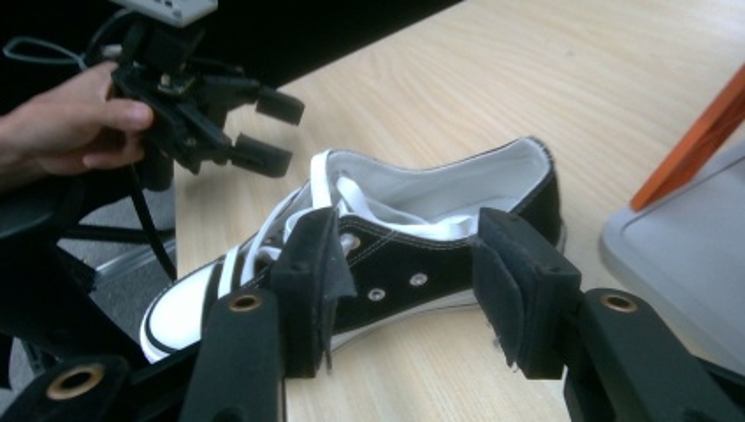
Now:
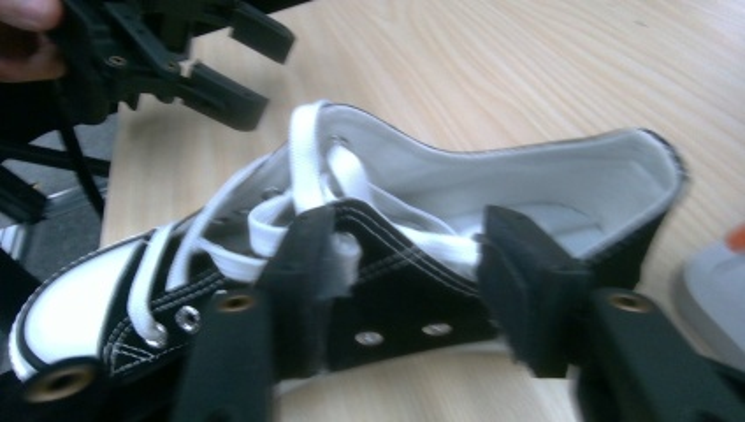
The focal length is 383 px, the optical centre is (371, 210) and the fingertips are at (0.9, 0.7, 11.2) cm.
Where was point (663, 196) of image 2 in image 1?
[543, 174]
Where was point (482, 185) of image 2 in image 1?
[447, 190]
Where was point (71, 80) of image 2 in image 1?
[149, 160]
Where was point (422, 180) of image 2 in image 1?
[403, 192]
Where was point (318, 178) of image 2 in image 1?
[332, 200]
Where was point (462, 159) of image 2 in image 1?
[425, 174]
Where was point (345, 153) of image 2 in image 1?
[347, 181]
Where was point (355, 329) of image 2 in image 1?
[367, 290]
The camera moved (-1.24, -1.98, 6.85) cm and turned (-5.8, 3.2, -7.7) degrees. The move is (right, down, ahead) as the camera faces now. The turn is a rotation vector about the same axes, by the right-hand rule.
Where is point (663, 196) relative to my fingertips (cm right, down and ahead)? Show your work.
Match in image 1: (543, 174)
Lens distortion: small
Corrected for the turn = (543, 174) rotated by (5.8, -3.2, 7.7) degrees = (526, 158)
Shift in x = 526 - 663 = -137 px
Pixels from centre = 526 - 371 = 155 px
Depth = (focal length × move right - pixels from centre × move ahead) / shift = (383 × (-1.24) - 155 × 6.85) / (-137) = (-474.92 - 1061.75) / (-137) = -1536.67 / (-137) = 11.2 cm
Right of the camera = (x - centre x) × depth / focal length = (663 - 371) × 11.2 / 383 = 8.5 cm
Down from the camera = (y - centre y) × depth / focal length = (196 - 210) × 11.2 / 383 = -0.4 cm
Offset = (right, down, depth) - fingertips = (8.5, -0.4, 11.2) - (0.9, 0.7, 11.2) = (7.6, -1.1, 0.0) cm
If I closed now, would that point be between the fingertips? no
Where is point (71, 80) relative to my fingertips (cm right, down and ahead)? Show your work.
Match in image 1: (149, 160)
Lens distortion: small
Corrected for the turn = (149, 160) rotated by (5.8, -3.2, 7.7) degrees = (126, 85)
Shift in x = 126 - 71 = 55 px
Pixels from centre = 126 - 371 = -245 px
Depth = (focal length × move right - pixels from centre × move ahead) / shift = (383 × (-1.24) - (-245) × 6.85) / 55 = (-474.92 - (-1678.25)) / 55 = 1203.33 / 55 = 21.9 cm
Right of the camera ≈ -17.4 cm
Down from the camera ≈ -7.5 cm
Offset = (right, down, depth) - fingertips = (-17.4, -7.5, 21.9) - (0.9, 0.7, 11.2) = (-18.3, -8.2, 10.7) cm
If I closed now, would that point be between the fingertips? no
